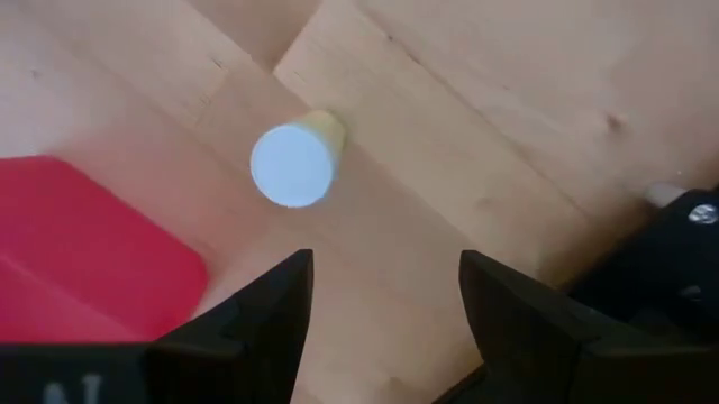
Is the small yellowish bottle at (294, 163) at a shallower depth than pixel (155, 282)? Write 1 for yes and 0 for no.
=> 1
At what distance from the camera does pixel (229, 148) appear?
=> 16.7 centimetres
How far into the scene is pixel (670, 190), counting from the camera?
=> 15.8 centimetres
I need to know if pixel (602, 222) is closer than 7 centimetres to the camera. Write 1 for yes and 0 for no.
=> 0
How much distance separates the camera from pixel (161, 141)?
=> 16.9 centimetres
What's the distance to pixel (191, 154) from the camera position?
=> 17.0 centimetres
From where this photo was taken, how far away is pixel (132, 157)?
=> 17.3 centimetres
